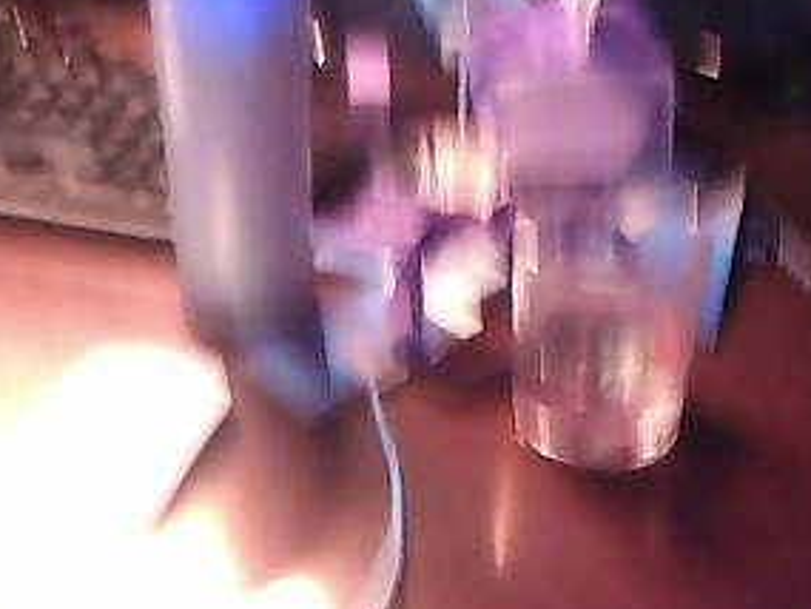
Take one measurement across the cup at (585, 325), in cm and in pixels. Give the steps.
Physical size ≈ 7.2 cm
Edge pixels: (513, 325), (695, 325)
Apparent size = 695 - 513 = 182 px
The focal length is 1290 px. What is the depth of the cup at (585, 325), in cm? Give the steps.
Distance from the camera = focal length * physical size / apparent size = 1290 * 7.2 / 182 = 51.0 cm
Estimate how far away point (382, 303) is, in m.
0.615
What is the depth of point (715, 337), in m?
0.611
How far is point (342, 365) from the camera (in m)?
0.574
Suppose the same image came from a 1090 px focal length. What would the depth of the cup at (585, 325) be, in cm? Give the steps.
Distance from the camera = focal length * physical size / apparent size = 1090 * 7.2 / 182 = 43.1 cm
